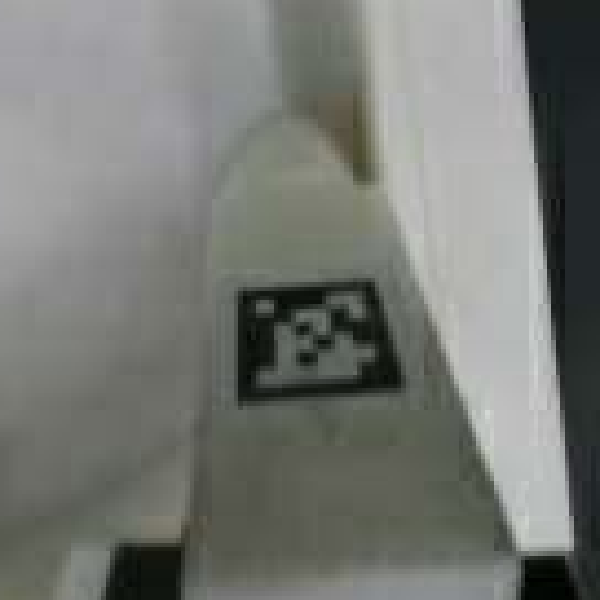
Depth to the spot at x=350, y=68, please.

Roughly 15.0 cm.

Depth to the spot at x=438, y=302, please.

Roughly 13.3 cm.

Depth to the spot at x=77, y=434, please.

Roughly 16.0 cm.

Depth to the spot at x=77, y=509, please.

Roughly 16.2 cm.

